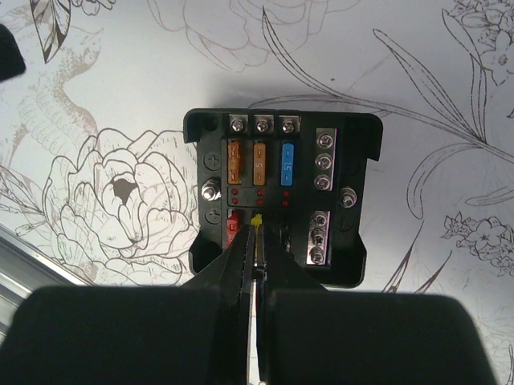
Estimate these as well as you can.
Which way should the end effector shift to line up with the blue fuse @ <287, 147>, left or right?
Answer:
right
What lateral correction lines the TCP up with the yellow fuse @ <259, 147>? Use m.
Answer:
right by 0.006 m
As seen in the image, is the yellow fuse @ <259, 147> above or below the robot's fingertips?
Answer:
above
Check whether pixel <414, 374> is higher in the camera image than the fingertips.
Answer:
no
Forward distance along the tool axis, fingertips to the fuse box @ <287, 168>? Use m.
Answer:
0.021 m
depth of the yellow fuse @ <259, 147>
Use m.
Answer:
0.147 m
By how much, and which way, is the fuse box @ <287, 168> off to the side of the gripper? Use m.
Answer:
right by 0.019 m
